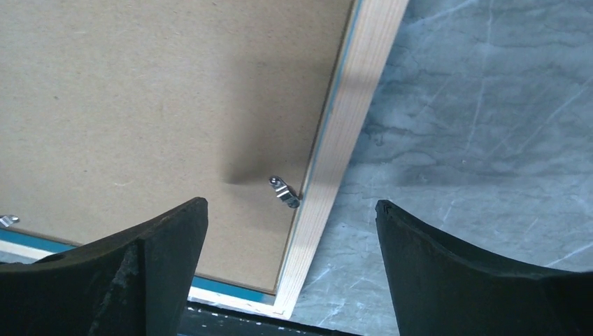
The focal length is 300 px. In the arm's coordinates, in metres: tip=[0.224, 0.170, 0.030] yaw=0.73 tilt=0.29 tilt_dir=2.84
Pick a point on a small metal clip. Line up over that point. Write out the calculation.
Small metal clip: pixel (287, 195)
Where the gripper would land: (296, 183)
Offset right in the picture ~ -0.005 m
Offset up in the picture ~ -0.007 m
Picture right, in the arm's axes = (cos(yaw), sin(yaw)) = (cos(0.73), sin(0.73)) = (0.745, 0.667)
Picture up, in the arm's axes = (-sin(yaw), cos(yaw)) = (-0.667, 0.745)
Move = offset right * picture right + offset up * picture up = -0.005 * (0.745, 0.667) + (-0.007) * (-0.667, 0.745) = (0.001, -0.009) m
New position = tip + move = (0.224, 0.170) + (0.001, -0.009) = (0.225, 0.161) m
Length of the move = sqrt(0.001**2 + (-0.009)**2) = 0.009 m
Lined up to begin with (within 0.02 m)? 0.009 < 0.02, so yes
